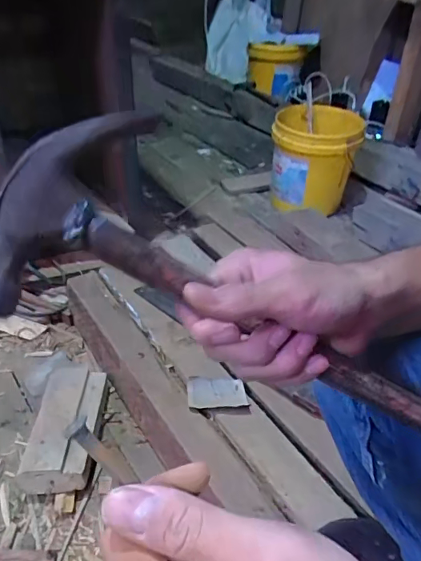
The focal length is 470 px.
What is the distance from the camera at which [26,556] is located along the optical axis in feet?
2.126

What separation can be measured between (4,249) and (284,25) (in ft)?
7.736

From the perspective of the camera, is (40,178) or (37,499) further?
(37,499)

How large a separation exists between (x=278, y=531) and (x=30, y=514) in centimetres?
73.0

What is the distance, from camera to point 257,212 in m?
1.528

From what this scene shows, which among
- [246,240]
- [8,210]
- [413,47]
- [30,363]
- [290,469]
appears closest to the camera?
[8,210]

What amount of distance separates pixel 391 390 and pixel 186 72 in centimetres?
250.4

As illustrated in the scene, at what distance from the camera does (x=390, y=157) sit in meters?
1.601

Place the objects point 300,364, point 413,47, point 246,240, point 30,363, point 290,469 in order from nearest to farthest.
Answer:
1. point 300,364
2. point 290,469
3. point 30,363
4. point 246,240
5. point 413,47

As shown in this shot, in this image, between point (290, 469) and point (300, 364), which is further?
point (290, 469)

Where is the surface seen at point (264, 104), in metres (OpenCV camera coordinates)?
(0.223, -0.731, 2.106)

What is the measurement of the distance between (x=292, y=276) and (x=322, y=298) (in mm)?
19

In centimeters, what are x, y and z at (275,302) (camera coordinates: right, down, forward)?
(3.2, 1.1, 23.4)

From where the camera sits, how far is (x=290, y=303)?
236 mm

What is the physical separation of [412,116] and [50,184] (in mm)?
1629

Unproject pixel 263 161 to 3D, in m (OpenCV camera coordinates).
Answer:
(0.191, -0.427, 1.800)

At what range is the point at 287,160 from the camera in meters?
1.442

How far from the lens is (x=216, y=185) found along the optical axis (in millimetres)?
1679

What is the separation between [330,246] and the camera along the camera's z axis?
1.269 meters

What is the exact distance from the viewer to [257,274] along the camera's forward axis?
26.7cm

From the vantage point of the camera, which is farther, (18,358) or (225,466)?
(18,358)

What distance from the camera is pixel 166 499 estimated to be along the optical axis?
0.496 feet

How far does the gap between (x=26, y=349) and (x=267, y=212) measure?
33.26 inches
